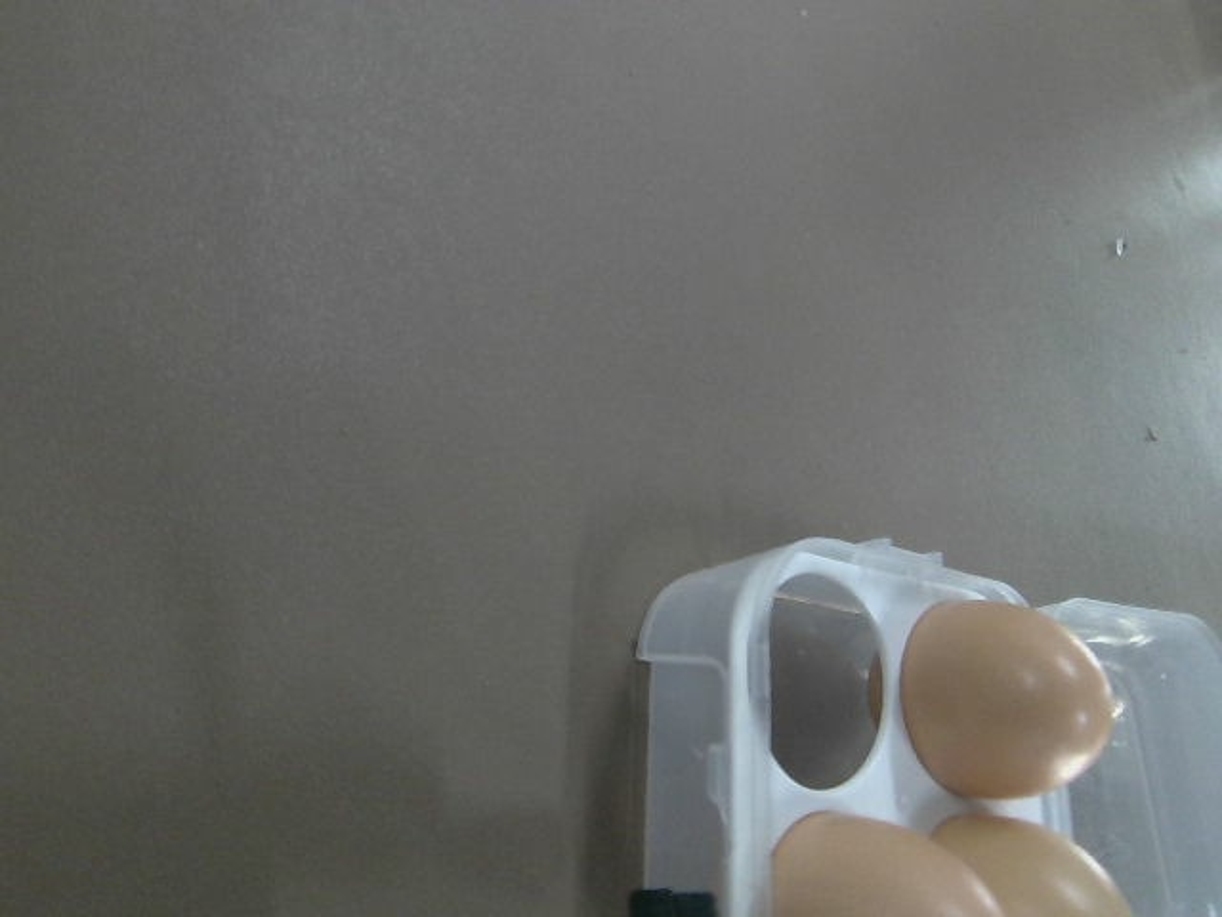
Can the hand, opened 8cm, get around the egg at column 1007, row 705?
yes

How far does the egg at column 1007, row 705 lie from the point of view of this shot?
approx. 17.4cm

